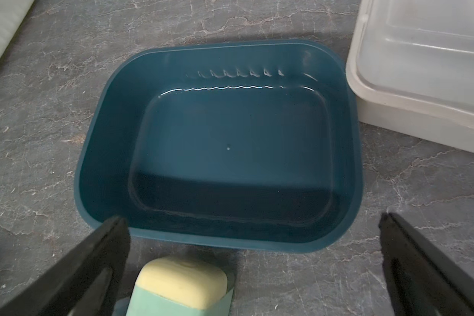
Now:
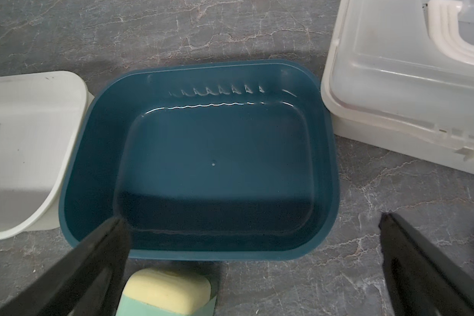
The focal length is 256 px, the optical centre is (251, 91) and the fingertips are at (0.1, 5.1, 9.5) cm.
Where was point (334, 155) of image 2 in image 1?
[359, 144]
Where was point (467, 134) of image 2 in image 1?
out of view
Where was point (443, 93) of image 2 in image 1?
out of view
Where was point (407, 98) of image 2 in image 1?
[450, 77]
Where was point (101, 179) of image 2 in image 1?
[116, 158]
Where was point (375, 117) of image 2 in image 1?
[410, 100]
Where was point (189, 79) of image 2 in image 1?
[206, 60]
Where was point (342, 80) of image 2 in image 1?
[372, 58]
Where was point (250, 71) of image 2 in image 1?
[269, 52]
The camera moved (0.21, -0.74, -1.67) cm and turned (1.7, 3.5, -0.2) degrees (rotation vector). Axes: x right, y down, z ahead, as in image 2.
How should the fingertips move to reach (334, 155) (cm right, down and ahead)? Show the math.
In image 1: (359, 144)
Lens distortion: small
Corrected for the turn = (359, 144) rotated by (-1.7, -3.5, 0.2) degrees = (341, 151)
Parallax in x = 341 − 334 = 7 px, too small to triangulate
Depth ≈ 21.4 cm
Right of the camera ≈ 7.0 cm
Down from the camera ≈ 5.0 cm
From the fingertips = (right, down, depth) − fingertips = (7.0, 5.0, 21.4) − (0.1, 5.1, 9.5) = (6.9, -0.1, 11.9) cm
Between the fingers? no
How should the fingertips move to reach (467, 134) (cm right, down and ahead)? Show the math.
In image 1: out of view, so can't triangulate
Depth ≈ 19.2 cm
Right of the camera ≈ 16.3 cm
Down from the camera ≈ 3.0 cm
From the fingertips = (right, down, depth) − fingertips = (16.3, 3.0, 19.2) − (0.1, 5.1, 9.5) = (16.2, -2.1, 9.7) cm
Between the fingers? no
